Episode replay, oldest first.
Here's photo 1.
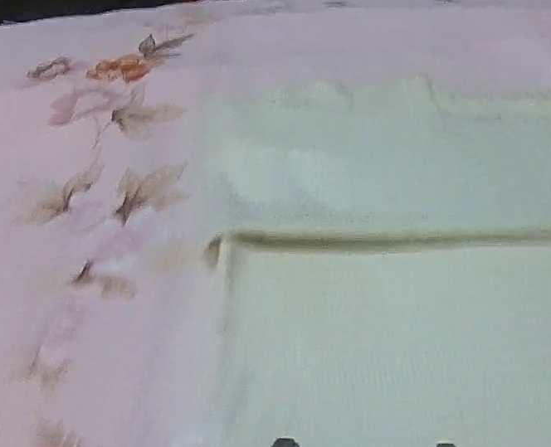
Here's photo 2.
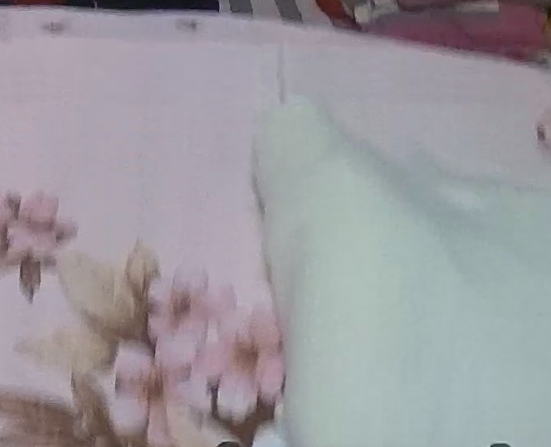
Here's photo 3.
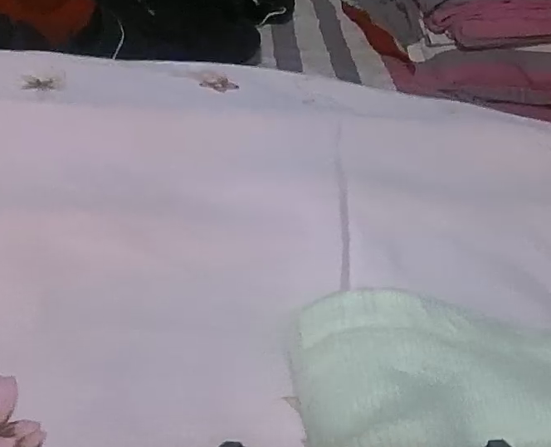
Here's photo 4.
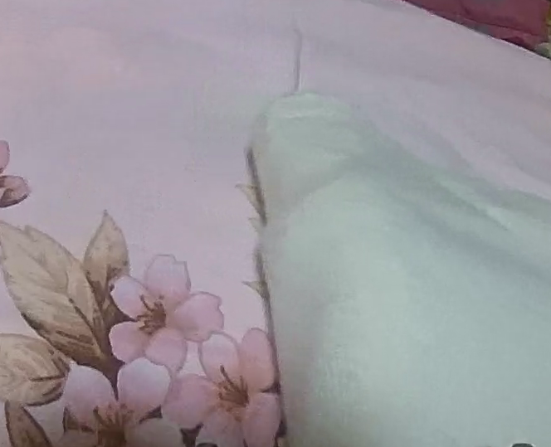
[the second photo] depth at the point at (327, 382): 20.4 centimeters.
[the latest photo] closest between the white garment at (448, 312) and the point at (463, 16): The white garment at (448, 312).
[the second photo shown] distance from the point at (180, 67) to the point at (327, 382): 28.2 centimeters.
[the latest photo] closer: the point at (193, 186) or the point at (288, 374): The point at (288, 374).
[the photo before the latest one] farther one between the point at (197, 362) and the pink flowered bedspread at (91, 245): The pink flowered bedspread at (91, 245).
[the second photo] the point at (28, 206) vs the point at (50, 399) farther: The point at (28, 206).
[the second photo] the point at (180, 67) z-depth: 41.8 centimeters.
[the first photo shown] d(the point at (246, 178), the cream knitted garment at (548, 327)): 17.7 centimeters.
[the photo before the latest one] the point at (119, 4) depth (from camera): 101.3 centimeters.
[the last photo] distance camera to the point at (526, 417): 17.1 centimeters.
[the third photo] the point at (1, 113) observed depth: 30.7 centimeters.
